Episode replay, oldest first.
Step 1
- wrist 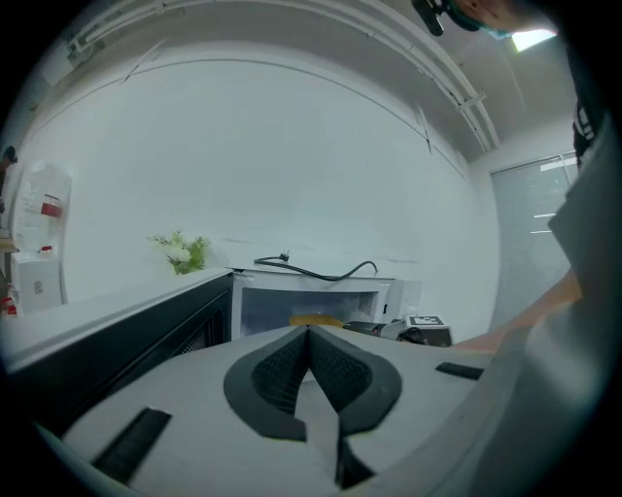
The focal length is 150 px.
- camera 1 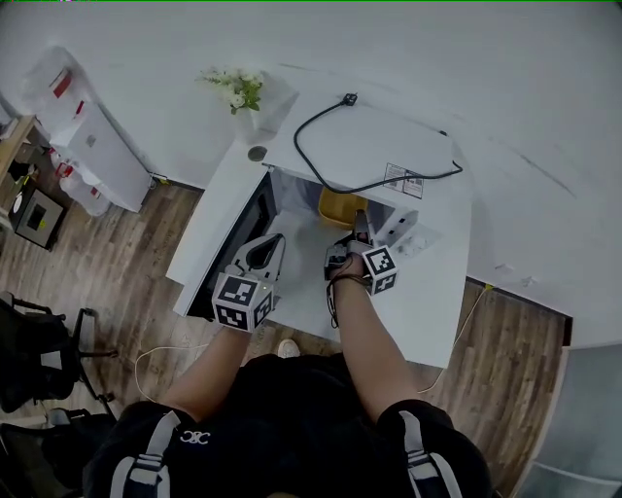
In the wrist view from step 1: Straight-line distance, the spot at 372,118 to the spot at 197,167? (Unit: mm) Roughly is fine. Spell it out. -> one thousand ninety-eight millimetres
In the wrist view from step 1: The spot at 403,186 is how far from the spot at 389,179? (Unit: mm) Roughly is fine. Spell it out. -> one hundred twenty-six millimetres
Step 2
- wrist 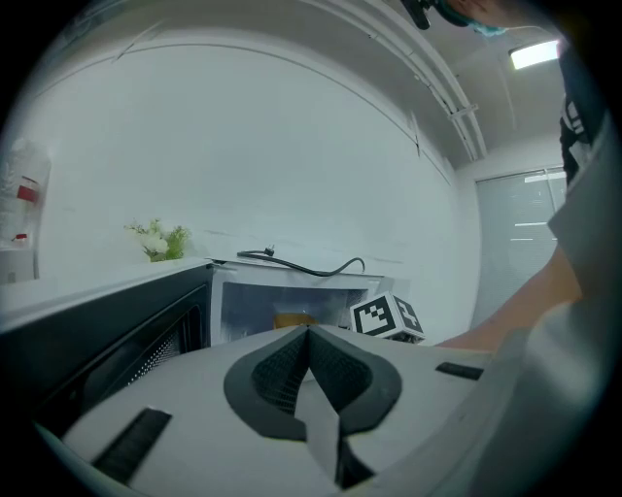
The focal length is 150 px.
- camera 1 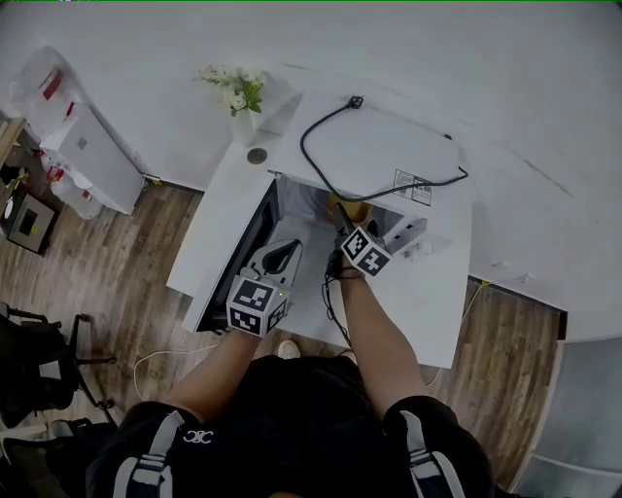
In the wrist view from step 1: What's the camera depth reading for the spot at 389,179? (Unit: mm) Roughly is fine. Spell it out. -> seven hundred seventy-one millimetres
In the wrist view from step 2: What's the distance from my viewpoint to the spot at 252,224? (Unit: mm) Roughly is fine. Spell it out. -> five hundred six millimetres
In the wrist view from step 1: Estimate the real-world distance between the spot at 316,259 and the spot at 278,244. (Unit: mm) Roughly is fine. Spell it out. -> one hundred sixty-nine millimetres
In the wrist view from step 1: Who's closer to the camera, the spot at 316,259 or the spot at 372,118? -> the spot at 316,259
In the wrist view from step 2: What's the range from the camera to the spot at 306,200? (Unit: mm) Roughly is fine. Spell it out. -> five hundred ninety-six millimetres
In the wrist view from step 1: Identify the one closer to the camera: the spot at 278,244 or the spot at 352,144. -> the spot at 278,244
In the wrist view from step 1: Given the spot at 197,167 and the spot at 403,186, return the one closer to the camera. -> the spot at 197,167
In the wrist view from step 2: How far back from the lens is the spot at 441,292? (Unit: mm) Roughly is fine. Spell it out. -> one thousand two hundred twenty-seven millimetres
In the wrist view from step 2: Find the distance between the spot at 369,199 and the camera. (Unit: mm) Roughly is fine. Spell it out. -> seven hundred fifty-one millimetres
